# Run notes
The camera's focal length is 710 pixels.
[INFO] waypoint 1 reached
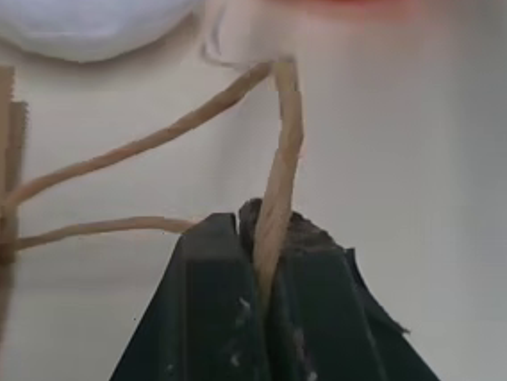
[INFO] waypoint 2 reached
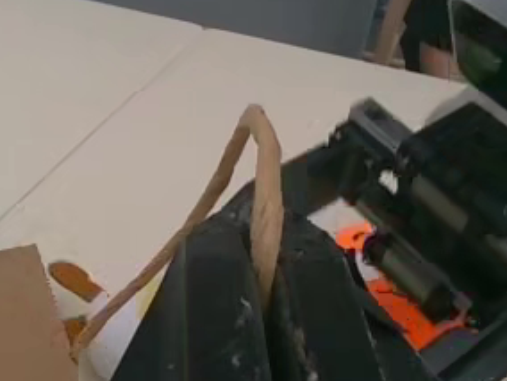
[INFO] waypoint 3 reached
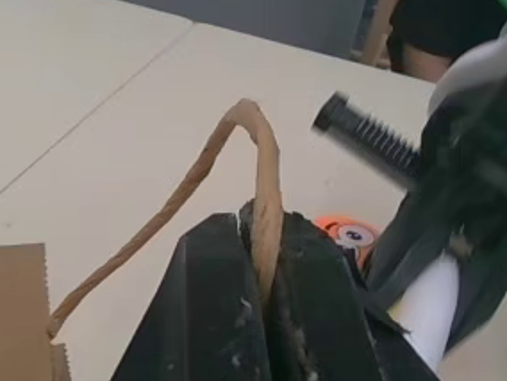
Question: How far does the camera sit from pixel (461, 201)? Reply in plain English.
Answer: I'd say 189 mm.

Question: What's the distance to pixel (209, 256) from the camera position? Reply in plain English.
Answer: Depth: 76 mm.

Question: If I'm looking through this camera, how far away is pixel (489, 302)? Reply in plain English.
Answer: Its depth is about 197 mm.

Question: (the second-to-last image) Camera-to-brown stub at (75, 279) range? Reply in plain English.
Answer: 346 mm from the camera.

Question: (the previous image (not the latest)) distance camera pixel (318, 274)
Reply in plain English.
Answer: Close to 74 mm.

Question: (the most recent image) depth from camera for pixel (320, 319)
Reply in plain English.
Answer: Pixel (320, 319) sits about 67 mm away.

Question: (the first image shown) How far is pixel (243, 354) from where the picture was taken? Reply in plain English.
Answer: Somewhere near 64 mm.

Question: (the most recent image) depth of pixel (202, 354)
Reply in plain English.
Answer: Estimated at 63 mm.

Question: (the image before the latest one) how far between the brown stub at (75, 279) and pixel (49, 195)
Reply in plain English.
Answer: 92 mm

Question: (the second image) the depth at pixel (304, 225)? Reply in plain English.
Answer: 82 mm from the camera.

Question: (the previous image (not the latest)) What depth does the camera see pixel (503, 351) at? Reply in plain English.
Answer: 191 mm or so.

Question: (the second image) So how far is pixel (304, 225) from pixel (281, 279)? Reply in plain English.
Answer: approx 11 mm

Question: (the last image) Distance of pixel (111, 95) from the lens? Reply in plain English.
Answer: The depth is 541 mm.

